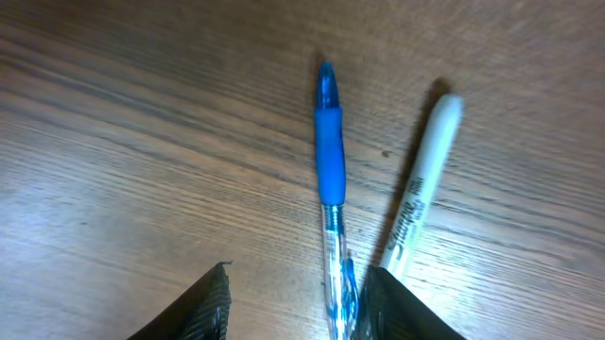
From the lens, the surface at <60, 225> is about 156 millimetres away.
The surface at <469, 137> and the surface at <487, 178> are 21 millimetres apart.
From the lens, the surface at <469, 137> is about 130 millimetres away.
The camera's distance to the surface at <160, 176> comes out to 144 millimetres.
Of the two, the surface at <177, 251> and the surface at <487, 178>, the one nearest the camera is the surface at <487, 178>.
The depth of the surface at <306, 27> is 121 millimetres.
